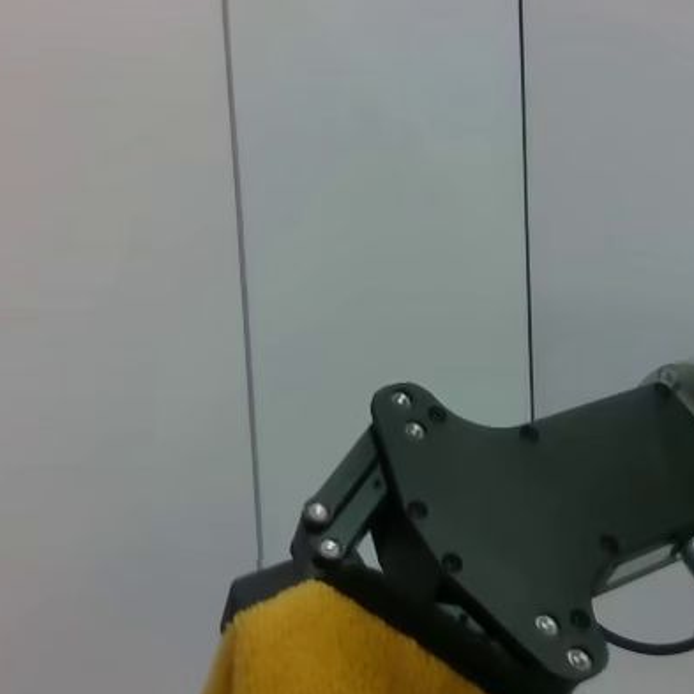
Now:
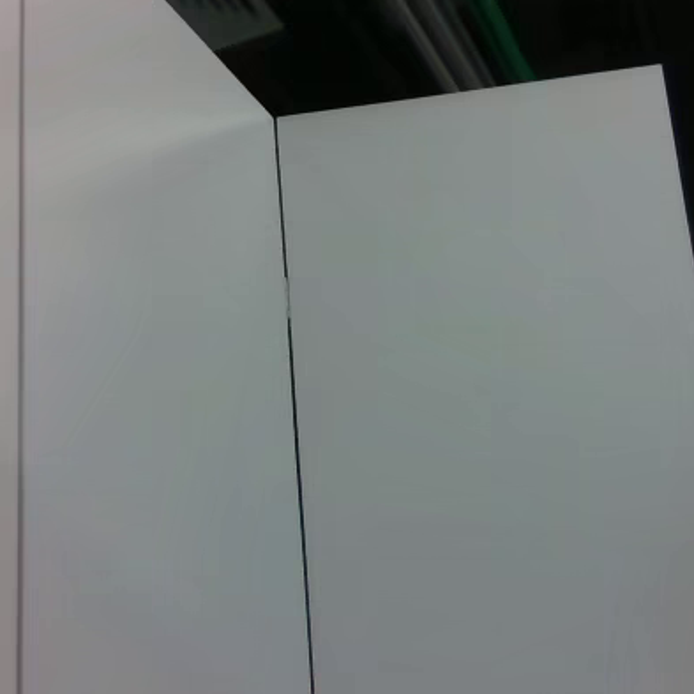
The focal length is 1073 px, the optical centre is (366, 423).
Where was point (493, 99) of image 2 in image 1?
out of view
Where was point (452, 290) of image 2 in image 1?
out of view
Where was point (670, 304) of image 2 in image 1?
out of view
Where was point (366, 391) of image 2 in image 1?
out of view
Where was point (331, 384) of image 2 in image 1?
out of view
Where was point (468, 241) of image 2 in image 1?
out of view
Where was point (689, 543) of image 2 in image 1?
out of view
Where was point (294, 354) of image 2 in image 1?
out of view
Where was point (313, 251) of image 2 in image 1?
out of view
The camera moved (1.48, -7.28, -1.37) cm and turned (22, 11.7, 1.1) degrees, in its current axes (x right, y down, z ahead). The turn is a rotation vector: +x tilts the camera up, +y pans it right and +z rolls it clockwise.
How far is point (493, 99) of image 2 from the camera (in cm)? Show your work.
In image 1: out of view, so can't triangulate
Depth by eye ≈ 108.1 cm
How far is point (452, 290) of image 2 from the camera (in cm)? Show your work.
In image 1: out of view, so can't triangulate
Depth by eye ≈ 103.7 cm
